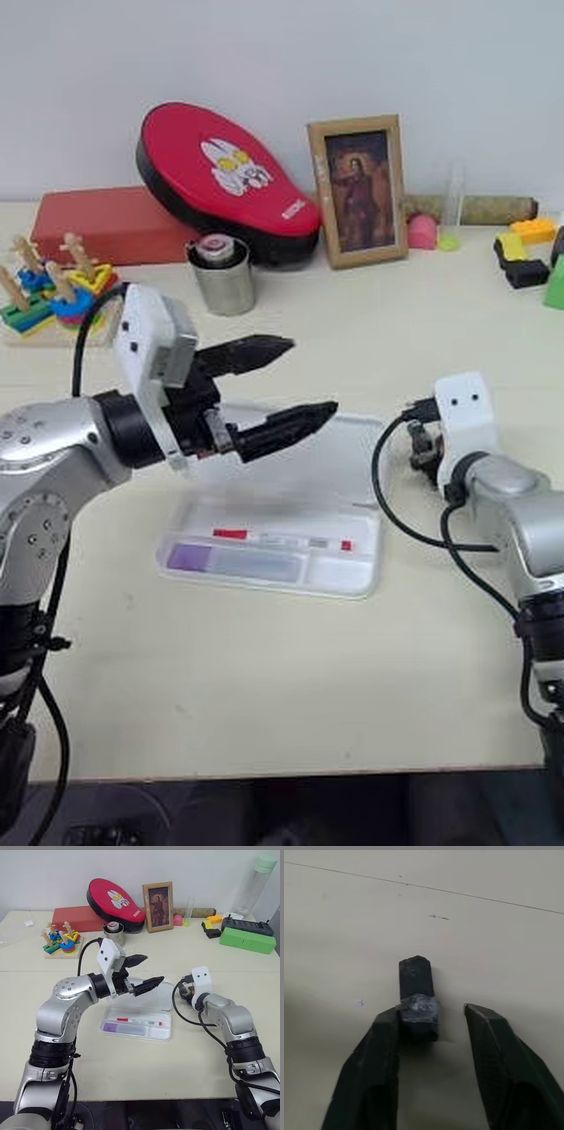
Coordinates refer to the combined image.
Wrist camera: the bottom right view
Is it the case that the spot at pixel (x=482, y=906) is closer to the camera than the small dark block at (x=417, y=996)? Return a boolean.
False
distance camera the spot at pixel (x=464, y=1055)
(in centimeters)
9.8 centimeters.
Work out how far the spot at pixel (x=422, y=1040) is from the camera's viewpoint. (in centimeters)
8.9 centimeters.
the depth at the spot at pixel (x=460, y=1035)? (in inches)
4.1 inches.
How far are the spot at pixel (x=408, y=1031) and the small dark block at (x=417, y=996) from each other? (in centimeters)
1.6 centimeters.
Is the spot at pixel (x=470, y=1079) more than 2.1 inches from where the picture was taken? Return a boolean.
True
